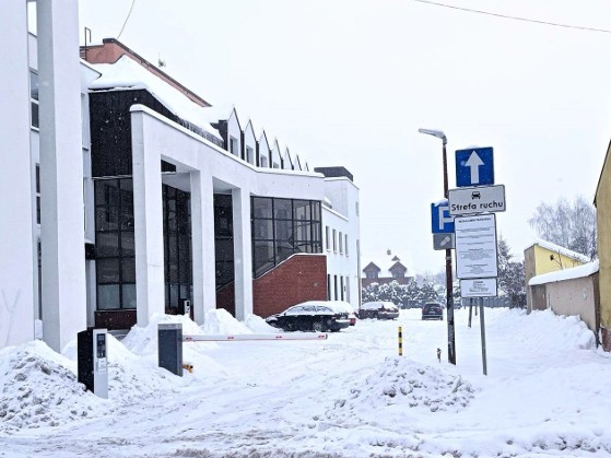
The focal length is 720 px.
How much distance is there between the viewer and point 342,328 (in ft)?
109

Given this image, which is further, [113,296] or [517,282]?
[517,282]

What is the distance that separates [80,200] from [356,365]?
9159 mm

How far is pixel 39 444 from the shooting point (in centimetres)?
863

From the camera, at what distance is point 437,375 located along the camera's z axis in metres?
9.85

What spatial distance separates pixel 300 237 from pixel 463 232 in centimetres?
2959

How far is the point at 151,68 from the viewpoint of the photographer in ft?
140

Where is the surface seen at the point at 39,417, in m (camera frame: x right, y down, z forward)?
(-3.53, 2.51, 9.92)

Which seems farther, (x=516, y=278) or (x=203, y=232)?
(x=516, y=278)

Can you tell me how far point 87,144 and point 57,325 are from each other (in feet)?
41.5

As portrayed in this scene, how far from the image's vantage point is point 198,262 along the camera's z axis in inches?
1210

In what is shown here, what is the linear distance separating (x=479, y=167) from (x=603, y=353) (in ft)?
25.4

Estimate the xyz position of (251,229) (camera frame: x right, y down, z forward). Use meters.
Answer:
(-2.79, 0.01, 38.35)

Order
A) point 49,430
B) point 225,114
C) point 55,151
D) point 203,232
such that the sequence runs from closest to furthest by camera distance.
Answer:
point 49,430 < point 55,151 < point 203,232 < point 225,114

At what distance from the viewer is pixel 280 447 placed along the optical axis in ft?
24.6

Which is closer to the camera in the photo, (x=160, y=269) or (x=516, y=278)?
(x=160, y=269)

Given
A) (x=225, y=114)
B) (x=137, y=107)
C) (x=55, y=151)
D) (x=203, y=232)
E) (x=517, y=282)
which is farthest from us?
(x=517, y=282)

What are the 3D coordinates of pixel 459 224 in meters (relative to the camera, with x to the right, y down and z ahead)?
(2.48, -0.07, 11.50)

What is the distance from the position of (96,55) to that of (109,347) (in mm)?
28915

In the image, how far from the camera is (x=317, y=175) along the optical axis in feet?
138

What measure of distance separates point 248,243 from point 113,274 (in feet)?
24.4

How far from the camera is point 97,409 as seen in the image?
34.9 feet

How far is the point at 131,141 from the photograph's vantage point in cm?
2770
